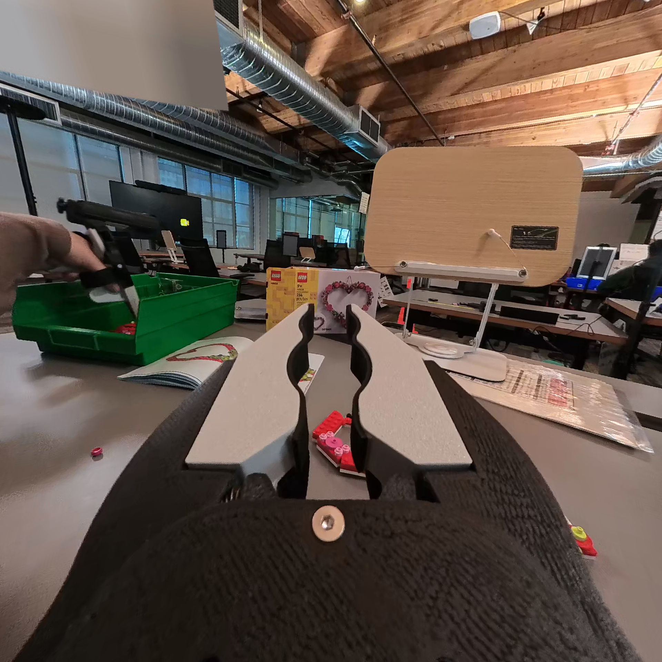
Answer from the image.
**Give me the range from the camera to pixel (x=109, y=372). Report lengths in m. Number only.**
0.39

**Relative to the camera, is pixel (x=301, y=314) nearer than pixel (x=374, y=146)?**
Yes

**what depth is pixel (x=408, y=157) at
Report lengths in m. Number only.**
0.51

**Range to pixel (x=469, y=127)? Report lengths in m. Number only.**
4.80

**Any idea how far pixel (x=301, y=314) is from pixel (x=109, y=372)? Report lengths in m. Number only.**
0.41

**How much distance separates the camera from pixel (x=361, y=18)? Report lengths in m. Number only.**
3.11

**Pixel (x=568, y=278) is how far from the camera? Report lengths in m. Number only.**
3.27

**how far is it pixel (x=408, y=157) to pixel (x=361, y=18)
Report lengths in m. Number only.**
4.10

